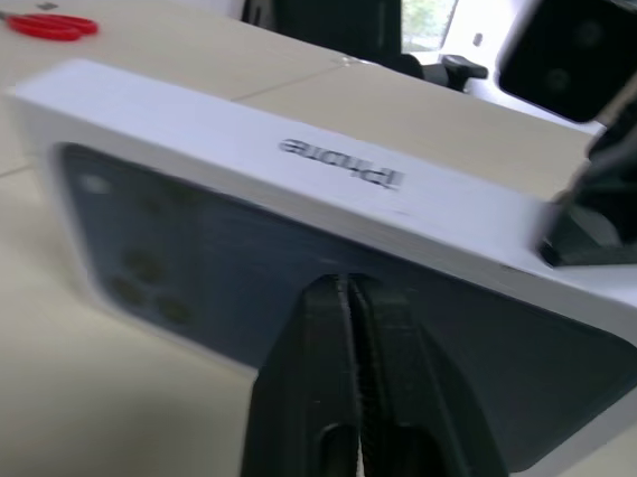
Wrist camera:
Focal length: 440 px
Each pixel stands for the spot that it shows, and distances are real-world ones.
> Can you measure the spot at (563,312) to the spot at (614,22)?
11.0 cm
> Can you see whether the spot at (551,37) or the spot at (408,217) is farther from the camera?
The spot at (551,37)
> Guess how far the spot at (204,361) is from the lens.
16.8 cm
> Could you estimate how far the spot at (526,250) is from the camera?
9.5 cm
> So how far is the spot at (204,361) from the spot at (189,193)?
8.2 cm
> Depth of the spot at (563,312) from the viewer?
9.4 cm
> Identify whichever of the spot at (614,22) and the spot at (189,193) lies farther from the camera.
The spot at (614,22)
